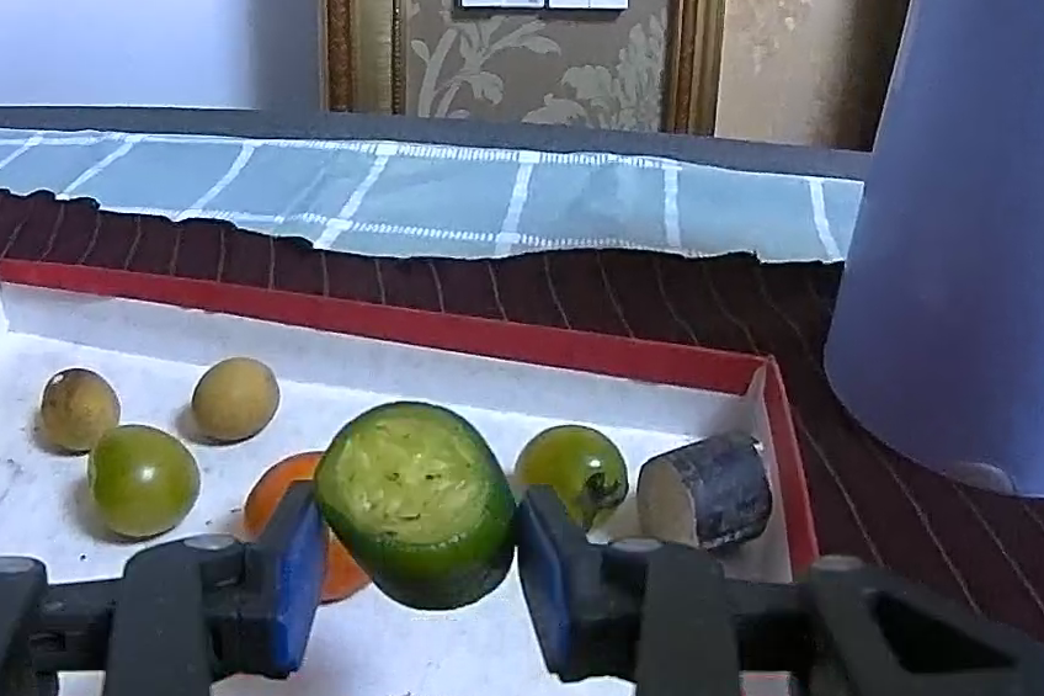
- If the dark stub seen at x=706, y=490 were moved slightly rightward in the frame, would it get farther from the green cut fruit seen at x=420, y=503 in the image?
- yes
- Would a gripper moving from the dark stub seen at x=706, y=490 to the green cut fruit seen at x=420, y=503 need to go rightward in the frame?
- no
- Does reaching the green cut fruit seen at x=420, y=503 with the camera take a longer move than reaching the dark stub seen at x=706, y=490?
- no
